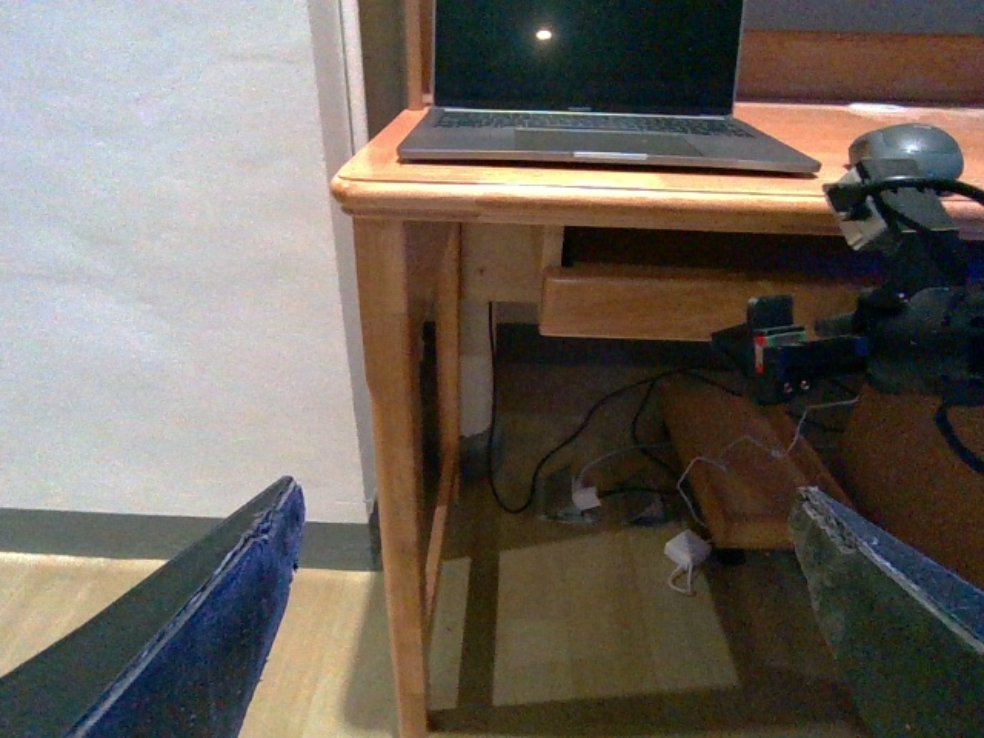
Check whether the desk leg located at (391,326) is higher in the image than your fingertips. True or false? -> true
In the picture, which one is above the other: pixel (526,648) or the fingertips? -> the fingertips
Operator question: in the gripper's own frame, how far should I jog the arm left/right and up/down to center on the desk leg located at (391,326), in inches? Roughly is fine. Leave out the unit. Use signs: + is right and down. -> [-3, 5]
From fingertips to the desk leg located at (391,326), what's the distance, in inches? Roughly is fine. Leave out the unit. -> 15
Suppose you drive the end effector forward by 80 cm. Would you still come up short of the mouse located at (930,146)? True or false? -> false
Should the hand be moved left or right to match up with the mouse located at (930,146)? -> right
